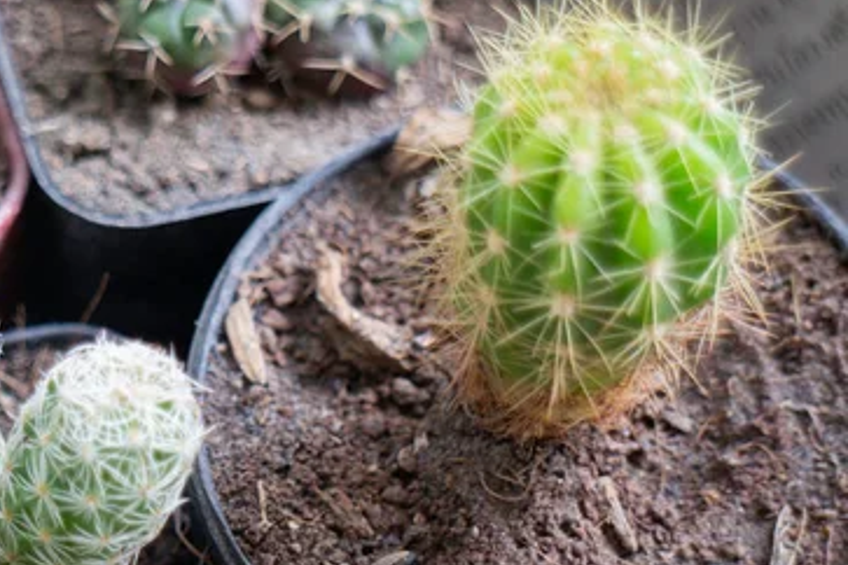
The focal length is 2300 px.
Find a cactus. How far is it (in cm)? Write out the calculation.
Location: (592, 211)
Edge pixels: (536, 430), (638, 1)
Size in the image = sqrt((638 - 536)**2 + (430 - 1)**2) = 441 px
Physical size ~ 3.8 cm
Distance = focal length * physical size / size in the image = 2300 * 3.8 / 441 = 19.8 cm
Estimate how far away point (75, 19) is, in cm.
28.3
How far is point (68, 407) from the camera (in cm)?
19.6
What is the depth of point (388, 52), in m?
0.269
